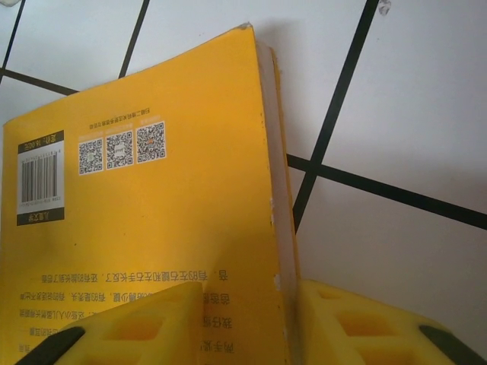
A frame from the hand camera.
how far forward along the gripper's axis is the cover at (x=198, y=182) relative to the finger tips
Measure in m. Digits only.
0.02
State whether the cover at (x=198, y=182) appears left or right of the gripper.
left
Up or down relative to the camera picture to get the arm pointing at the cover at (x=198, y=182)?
up
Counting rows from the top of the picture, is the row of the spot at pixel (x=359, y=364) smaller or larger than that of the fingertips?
larger
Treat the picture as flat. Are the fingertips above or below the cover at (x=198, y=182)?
below
